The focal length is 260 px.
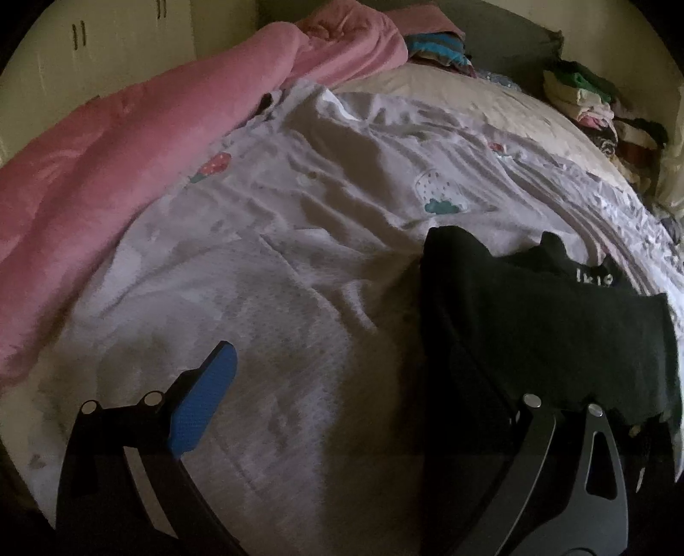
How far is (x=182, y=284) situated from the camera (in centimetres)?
18.3

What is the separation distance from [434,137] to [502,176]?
11.0cm

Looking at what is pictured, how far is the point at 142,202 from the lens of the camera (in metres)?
0.229

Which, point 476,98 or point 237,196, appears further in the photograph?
point 476,98

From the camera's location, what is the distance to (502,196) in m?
0.268

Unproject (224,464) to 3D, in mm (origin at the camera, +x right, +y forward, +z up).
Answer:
(-70, 114, -114)

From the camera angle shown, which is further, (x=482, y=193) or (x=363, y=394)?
(x=482, y=193)

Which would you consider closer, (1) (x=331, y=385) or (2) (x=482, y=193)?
(1) (x=331, y=385)

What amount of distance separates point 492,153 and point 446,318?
1.064ft

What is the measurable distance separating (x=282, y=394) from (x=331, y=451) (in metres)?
0.045

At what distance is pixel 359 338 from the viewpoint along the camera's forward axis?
0.523 feet

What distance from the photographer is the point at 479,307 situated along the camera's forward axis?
15.3cm

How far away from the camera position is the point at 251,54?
0.339 metres

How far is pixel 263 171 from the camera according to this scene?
0.291m

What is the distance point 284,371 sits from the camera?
0.496ft

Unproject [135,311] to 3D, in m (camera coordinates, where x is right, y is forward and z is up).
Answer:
(-0.170, 0.166, -0.032)

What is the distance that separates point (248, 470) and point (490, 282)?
0.202 m

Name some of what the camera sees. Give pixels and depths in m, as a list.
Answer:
- black garment [547, 325]: 0.154 m
